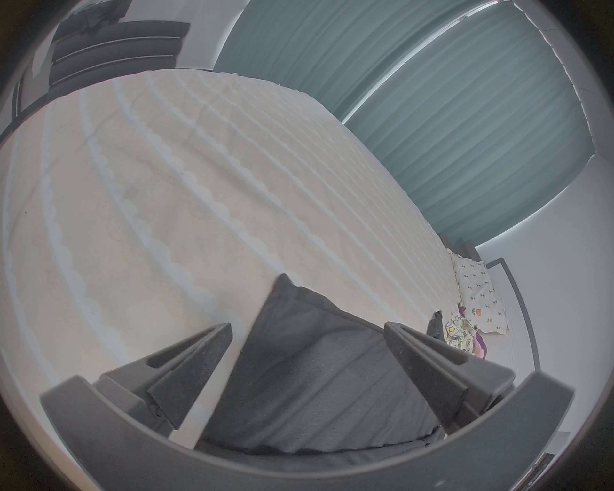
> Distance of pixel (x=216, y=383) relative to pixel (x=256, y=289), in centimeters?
In the real scene, pixel (x=256, y=289) and pixel (x=216, y=383) are separated by 9cm, point to point.
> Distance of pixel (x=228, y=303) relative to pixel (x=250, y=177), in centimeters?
In the real scene, pixel (x=250, y=177) and pixel (x=228, y=303) are separated by 17cm, point to point.
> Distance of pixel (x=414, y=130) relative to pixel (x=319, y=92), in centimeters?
In the real scene, pixel (x=319, y=92) and pixel (x=414, y=130) are separated by 81cm, point to point.
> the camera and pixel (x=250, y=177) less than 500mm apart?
yes
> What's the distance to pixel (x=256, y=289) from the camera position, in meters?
Seen from the camera, pixel (x=256, y=289) lies at a depth of 0.16m.
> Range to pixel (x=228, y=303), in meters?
Pixel (x=228, y=303) lies at roughly 0.13m from the camera.
